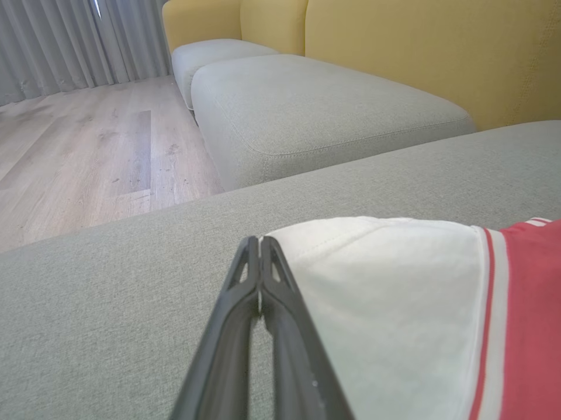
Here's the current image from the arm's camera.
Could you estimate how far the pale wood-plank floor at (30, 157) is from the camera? 1.446 meters
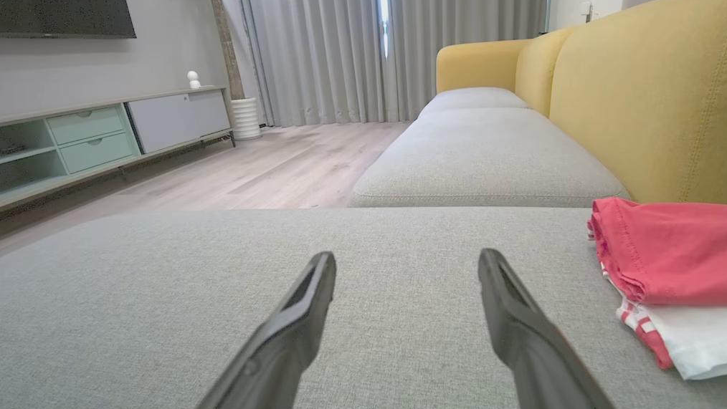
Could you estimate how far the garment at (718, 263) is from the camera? 0.218 meters
